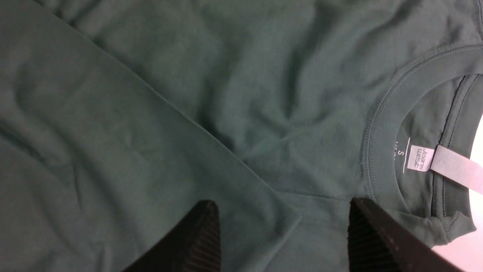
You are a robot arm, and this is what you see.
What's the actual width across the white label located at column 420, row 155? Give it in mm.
19 millimeters
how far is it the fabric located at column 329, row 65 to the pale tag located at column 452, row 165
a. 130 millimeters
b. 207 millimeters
a
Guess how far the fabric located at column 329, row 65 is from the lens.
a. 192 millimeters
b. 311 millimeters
b
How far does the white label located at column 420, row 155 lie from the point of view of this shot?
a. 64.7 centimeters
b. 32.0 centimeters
b
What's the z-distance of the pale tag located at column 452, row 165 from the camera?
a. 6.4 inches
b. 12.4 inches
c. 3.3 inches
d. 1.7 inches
b
